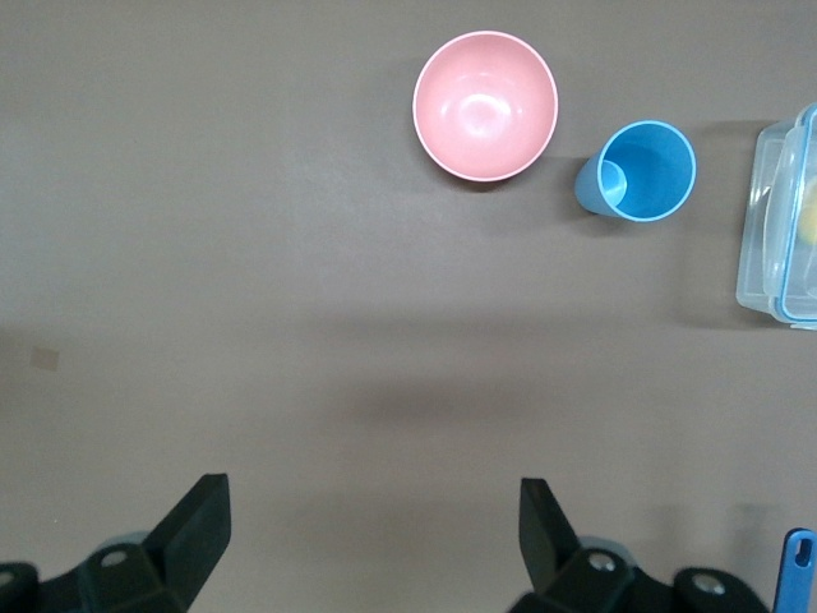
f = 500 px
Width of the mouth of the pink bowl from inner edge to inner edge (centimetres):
12.6
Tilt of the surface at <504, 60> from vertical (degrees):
37
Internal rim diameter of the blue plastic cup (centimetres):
7.8
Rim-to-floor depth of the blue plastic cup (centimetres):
10.4
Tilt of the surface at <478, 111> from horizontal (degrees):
7
